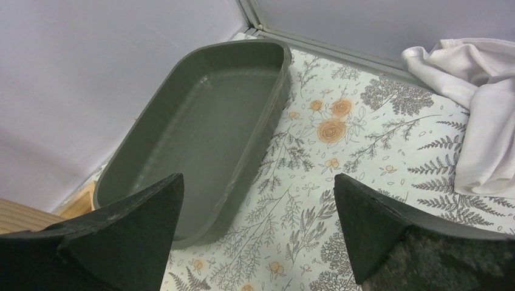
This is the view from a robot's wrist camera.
In the pointing direction, the distance still to close between the jaws and the underwear seen at (480,85) is 7.1in.
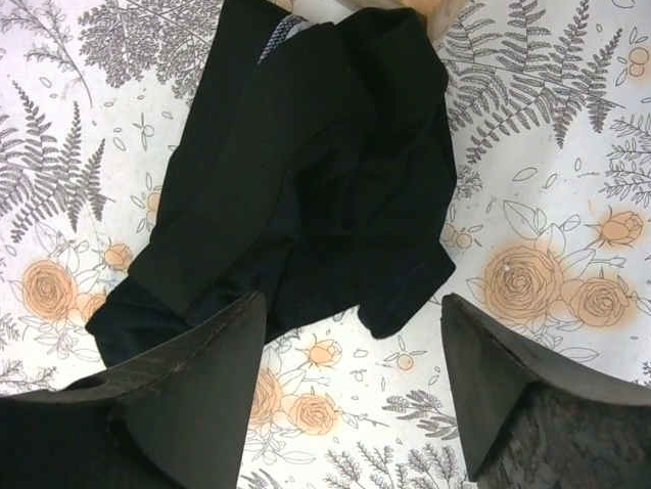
In the pointing direction, the distance still to close between the jaws and the black underwear seen at (306,182) is 2.8in.
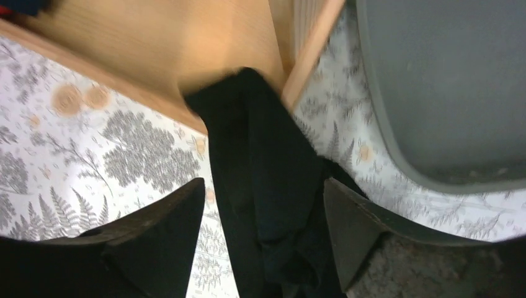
In the pointing direction, the distance still to close between the jaws and the underwear seen at (267,186) is 2.1in.
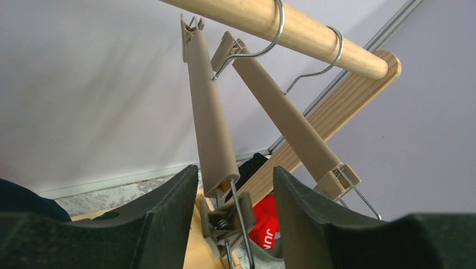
In the pointing direction, the distance still to close between the jaws and the wooden rod seen at (255,18) is 2.7in.
